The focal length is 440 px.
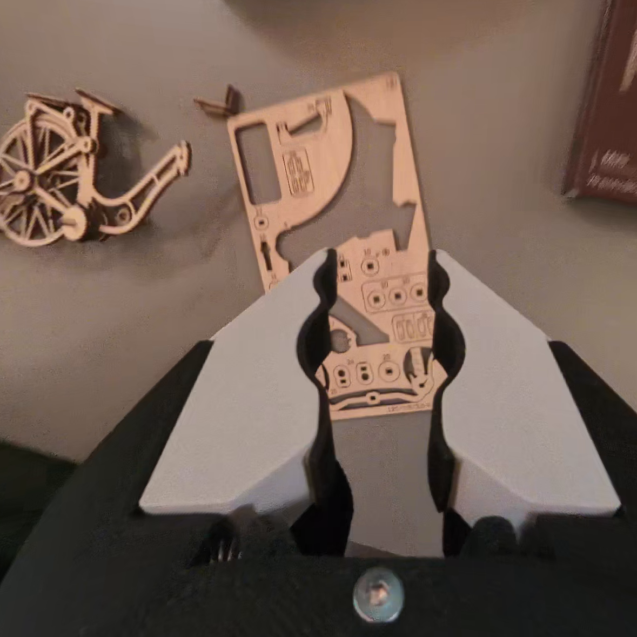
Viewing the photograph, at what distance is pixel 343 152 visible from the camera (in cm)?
20.9

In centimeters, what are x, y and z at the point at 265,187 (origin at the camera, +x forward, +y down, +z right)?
(22.9, -6.9, -2.6)

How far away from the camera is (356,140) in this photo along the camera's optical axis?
0.21m

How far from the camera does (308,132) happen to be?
0.21 m

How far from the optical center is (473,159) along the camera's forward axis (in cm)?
19.1

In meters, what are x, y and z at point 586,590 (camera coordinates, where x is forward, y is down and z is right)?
(0.048, 0.031, 0.031)

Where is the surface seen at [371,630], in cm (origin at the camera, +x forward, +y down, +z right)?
(4.9, 3.4, 0.6)

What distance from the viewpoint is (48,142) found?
9.84 inches

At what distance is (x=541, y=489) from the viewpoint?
0.204 ft

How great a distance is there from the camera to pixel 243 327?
0.10m

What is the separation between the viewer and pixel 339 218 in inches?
8.63

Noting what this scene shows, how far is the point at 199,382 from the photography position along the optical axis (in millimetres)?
90
